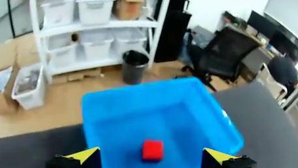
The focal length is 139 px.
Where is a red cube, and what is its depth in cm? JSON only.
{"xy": [152, 150], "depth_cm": 20.0}
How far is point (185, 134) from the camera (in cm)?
26.6
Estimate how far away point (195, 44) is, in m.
1.145
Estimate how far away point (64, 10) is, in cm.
74.8
